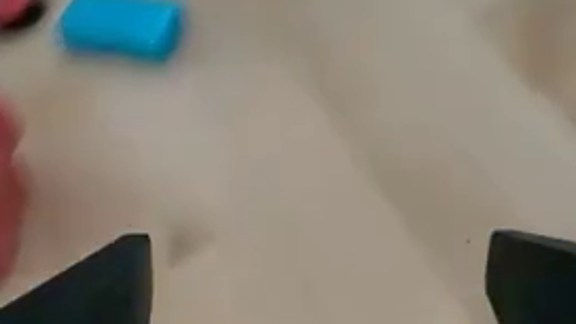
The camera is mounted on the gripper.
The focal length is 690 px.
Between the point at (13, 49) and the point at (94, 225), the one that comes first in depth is the point at (94, 225).
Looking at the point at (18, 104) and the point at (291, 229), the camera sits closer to the point at (291, 229).
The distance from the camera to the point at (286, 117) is thirty-four centimetres.
